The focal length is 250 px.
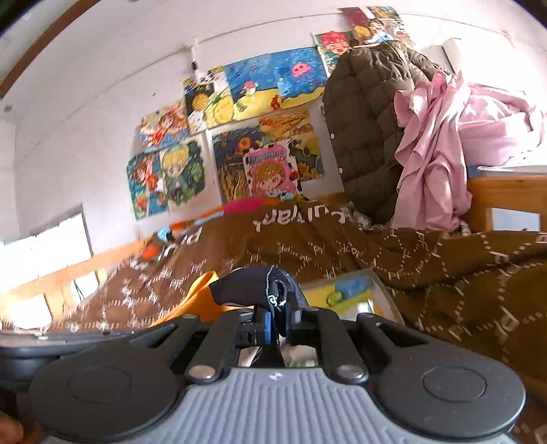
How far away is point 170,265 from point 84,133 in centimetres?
144.0

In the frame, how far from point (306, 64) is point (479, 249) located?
1.29 metres

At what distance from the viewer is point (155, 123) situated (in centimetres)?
123.9

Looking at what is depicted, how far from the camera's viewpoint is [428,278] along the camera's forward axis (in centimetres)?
32.5

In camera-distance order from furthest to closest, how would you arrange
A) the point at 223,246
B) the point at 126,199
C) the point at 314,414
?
the point at 126,199 > the point at 223,246 > the point at 314,414

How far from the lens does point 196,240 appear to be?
814 millimetres

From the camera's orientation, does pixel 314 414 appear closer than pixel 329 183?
Yes

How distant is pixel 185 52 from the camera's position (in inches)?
45.50

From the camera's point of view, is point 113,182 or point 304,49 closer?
point 304,49

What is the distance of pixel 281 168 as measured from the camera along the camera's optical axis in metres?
1.22

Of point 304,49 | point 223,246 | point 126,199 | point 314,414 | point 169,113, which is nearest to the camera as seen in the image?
point 314,414

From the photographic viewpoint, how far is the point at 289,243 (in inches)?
26.98

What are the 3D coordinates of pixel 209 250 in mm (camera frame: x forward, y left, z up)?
(758, 206, -40)

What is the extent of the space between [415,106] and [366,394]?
2.092 ft

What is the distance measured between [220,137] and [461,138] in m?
1.12

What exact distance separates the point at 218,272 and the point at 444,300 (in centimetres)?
55.4

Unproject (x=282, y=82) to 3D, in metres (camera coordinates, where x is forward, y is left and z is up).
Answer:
(1.147, -0.028, 0.804)

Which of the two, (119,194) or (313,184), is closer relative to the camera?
(313,184)

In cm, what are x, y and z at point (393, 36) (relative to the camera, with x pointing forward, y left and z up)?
(100.8, -67.6, 117.2)

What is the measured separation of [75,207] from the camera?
139.6 cm

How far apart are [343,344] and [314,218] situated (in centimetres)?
66.8

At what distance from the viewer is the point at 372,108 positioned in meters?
0.70

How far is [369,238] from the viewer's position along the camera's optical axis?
594mm
